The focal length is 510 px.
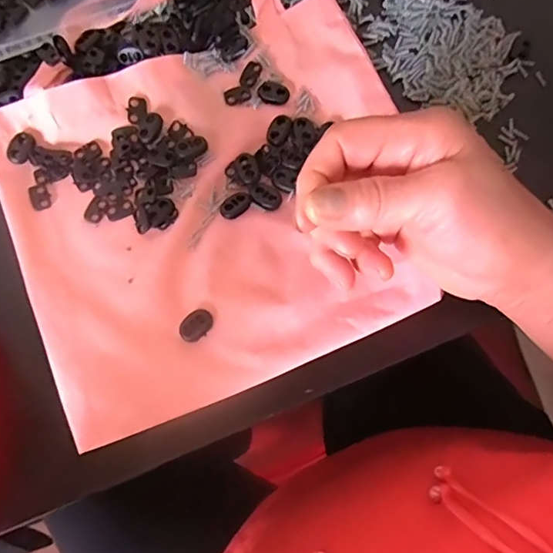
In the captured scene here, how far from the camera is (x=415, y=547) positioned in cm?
25.4

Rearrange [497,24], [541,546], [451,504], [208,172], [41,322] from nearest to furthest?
[541,546]
[451,504]
[41,322]
[208,172]
[497,24]

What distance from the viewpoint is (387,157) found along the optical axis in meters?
0.246

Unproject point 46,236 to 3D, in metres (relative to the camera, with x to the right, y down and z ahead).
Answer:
(-0.152, -0.026, 0.334)

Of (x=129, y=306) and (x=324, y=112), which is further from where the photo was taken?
(x=324, y=112)

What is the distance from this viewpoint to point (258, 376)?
0.302 meters

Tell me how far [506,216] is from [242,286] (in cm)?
15.7

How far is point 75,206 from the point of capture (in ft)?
1.128

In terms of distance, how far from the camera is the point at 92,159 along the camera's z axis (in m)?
0.353

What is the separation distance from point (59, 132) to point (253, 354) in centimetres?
20.4

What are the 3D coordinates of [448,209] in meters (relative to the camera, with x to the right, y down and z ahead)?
(0.075, -0.029, 0.225)

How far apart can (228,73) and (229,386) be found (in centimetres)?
22.0

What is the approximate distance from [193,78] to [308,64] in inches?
3.24

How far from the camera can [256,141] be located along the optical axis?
0.355 m

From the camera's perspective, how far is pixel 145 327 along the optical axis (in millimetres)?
314

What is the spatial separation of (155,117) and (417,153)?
0.192 m

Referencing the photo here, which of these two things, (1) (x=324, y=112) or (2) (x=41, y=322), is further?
(1) (x=324, y=112)

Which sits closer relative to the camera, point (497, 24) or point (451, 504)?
point (451, 504)

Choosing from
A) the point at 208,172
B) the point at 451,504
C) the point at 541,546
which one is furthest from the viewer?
the point at 208,172

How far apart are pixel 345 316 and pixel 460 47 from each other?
0.219 meters

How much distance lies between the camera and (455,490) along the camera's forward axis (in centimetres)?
28.9

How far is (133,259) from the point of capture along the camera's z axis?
331 millimetres

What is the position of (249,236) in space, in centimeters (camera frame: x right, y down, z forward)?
(-1.8, -2.6, 33.3)
